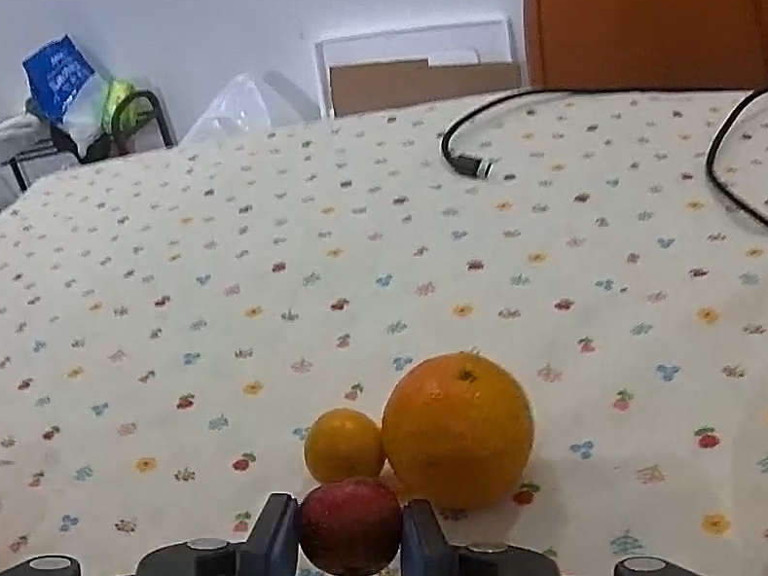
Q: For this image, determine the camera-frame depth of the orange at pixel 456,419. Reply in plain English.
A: The estimated depth of the orange at pixel 456,419 from the camera is 17.9 cm.
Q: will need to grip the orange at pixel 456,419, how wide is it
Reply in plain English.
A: Width-wise, the orange at pixel 456,419 comes in at 3.9 cm.
